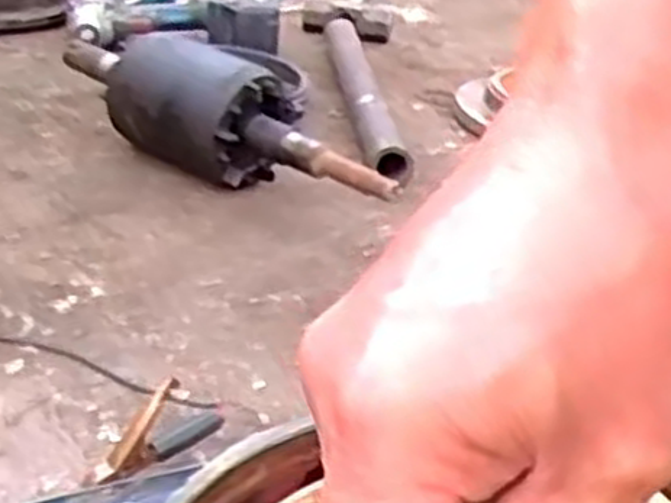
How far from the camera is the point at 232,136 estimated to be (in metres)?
0.915

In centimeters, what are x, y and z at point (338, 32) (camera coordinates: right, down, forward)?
(0.4, -27.0, 135.4)

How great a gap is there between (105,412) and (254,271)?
0.216m

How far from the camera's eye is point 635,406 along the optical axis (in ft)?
0.680

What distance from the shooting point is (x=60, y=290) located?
2.529ft

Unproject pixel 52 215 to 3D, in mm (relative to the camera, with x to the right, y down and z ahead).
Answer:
(-224, -29, 869)

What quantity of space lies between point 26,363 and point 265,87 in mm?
344

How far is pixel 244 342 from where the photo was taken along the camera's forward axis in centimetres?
74.4

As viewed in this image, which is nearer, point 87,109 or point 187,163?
point 187,163

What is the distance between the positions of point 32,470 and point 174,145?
0.414m

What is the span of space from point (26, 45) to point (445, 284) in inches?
43.98

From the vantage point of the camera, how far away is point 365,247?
35.98 inches

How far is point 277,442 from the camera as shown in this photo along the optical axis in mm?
291

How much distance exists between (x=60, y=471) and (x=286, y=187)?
1.383 ft

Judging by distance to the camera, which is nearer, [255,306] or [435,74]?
[255,306]

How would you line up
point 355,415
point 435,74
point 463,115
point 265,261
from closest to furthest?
point 355,415
point 265,261
point 463,115
point 435,74

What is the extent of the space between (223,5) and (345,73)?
0.174 metres

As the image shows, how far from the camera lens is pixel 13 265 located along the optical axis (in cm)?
79.3

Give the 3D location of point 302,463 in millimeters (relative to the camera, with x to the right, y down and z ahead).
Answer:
(-9, 57, 296)

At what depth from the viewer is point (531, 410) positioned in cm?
20.3

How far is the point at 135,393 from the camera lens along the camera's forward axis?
66.6cm

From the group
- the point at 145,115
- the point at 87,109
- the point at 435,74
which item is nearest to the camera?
the point at 145,115

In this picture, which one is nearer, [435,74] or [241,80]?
[241,80]
